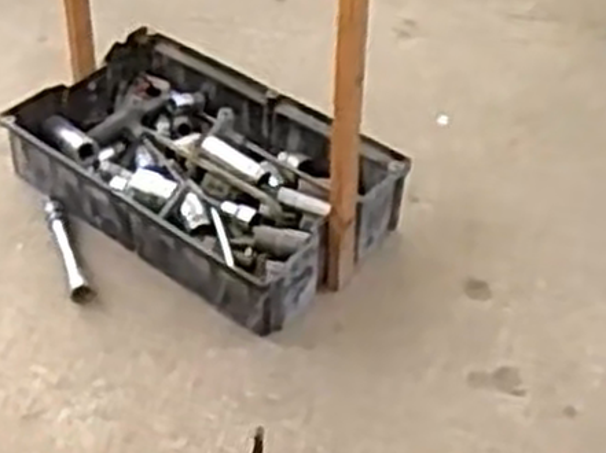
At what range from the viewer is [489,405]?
2.943 feet

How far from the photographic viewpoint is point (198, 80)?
1.105 m

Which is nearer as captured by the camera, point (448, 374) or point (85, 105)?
point (448, 374)

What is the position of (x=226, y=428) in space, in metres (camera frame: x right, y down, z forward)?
(-0.061, 0.159, 0.859)

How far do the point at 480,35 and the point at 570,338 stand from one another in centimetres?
42.9

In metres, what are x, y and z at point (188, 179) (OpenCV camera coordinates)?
(-0.108, -0.045, 1.019)

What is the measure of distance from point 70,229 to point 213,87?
0.220m

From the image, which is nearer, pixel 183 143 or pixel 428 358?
pixel 428 358

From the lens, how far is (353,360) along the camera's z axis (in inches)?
36.06

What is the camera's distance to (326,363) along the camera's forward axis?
910 mm

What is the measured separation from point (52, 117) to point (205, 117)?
0.153 meters

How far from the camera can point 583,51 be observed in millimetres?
1211

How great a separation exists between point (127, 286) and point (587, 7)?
65.9 centimetres

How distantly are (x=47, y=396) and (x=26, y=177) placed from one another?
9.41 inches

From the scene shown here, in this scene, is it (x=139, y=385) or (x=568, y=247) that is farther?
(x=568, y=247)

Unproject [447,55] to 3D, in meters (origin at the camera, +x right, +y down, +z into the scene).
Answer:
(0.160, -0.191, 1.209)

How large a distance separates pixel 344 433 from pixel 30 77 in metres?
0.541

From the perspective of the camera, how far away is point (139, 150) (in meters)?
1.045

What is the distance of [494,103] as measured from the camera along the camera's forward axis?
1.153 meters

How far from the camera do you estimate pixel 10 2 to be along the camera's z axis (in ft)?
4.086

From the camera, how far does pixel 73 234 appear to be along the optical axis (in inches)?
38.76
